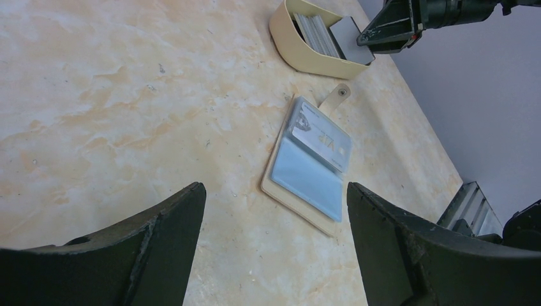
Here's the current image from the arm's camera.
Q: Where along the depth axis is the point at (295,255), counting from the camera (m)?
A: 0.261 metres or so.
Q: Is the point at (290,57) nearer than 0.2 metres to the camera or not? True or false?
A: false
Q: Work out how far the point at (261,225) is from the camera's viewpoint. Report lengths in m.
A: It's 0.252 metres away.
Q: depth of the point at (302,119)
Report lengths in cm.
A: That's 32.4 centimetres.
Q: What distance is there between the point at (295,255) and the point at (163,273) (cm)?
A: Approximately 18.5 centimetres.
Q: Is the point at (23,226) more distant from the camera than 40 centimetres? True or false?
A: false
